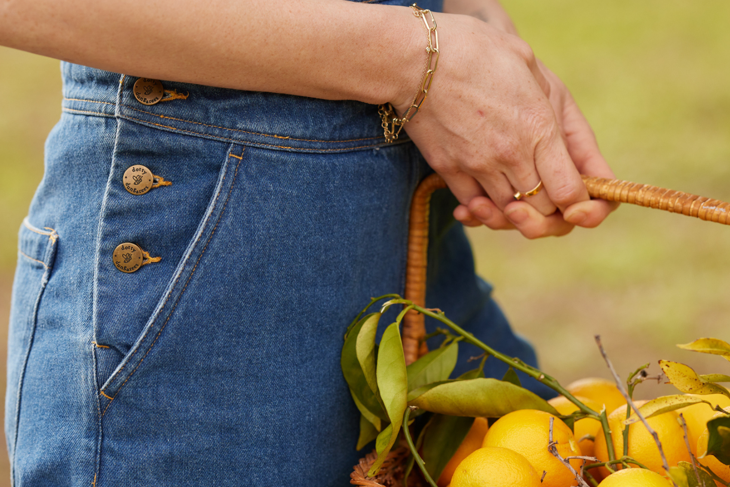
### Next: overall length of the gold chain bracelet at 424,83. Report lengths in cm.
Around 6.5 cm.

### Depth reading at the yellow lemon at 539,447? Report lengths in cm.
Around 67.2 cm.

